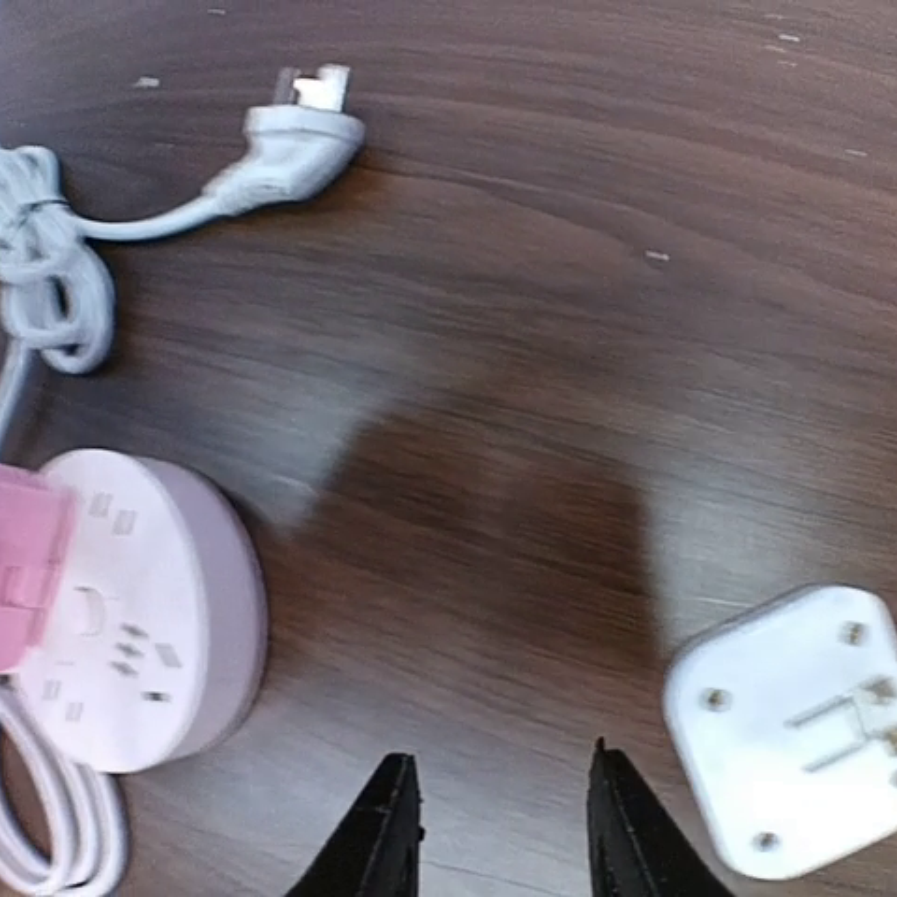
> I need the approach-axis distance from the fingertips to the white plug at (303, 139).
136 mm along the approach axis.
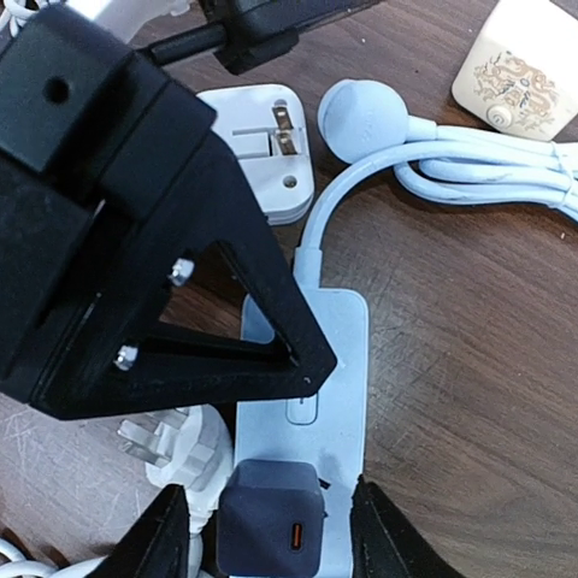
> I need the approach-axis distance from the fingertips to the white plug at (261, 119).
120 mm along the approach axis.
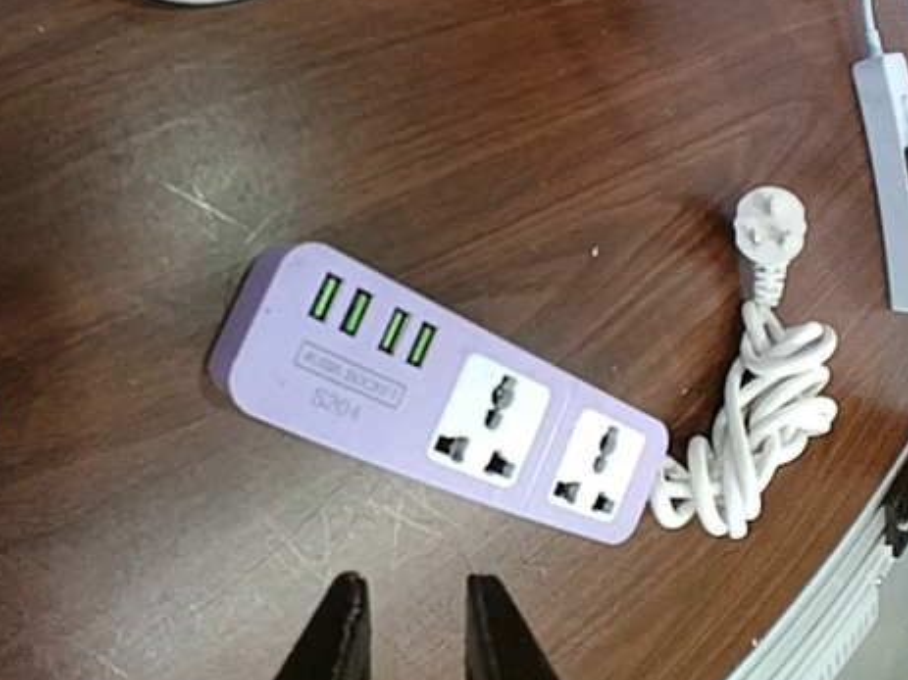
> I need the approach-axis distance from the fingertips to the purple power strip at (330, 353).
84 mm along the approach axis.
